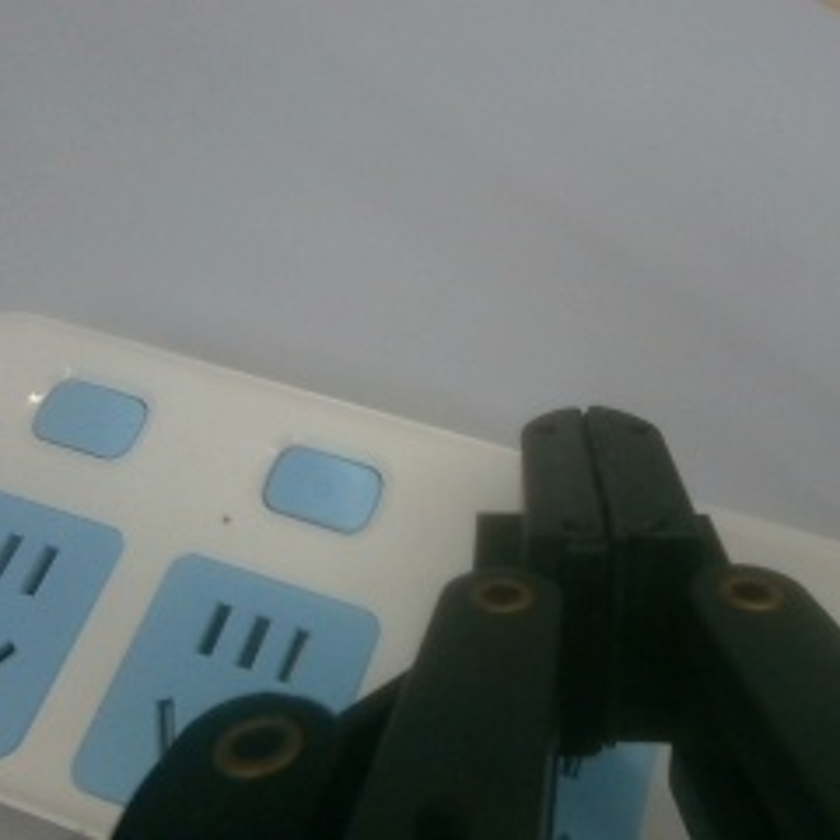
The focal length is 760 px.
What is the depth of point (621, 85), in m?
0.197
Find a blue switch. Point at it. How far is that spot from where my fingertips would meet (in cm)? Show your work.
Where the fingertips would meet: pixel (577, 464), depth ≈ 11.2 cm
Blue switch: pixel (323, 484), depth ≈ 12.1 cm
Ahead = object depth − fingertip depth = 12.1 − 11.2 = 0.9 cm
Right of the fingertips ≈ -4.0 cm
Down from the fingertips ≈ 0.4 cm
Total distance = √(ahead² + right² + down²) = √(0.9² + (-4.0)² + 0.4²) = 4.1 cm
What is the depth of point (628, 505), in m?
0.083
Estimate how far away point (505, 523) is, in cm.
9.3
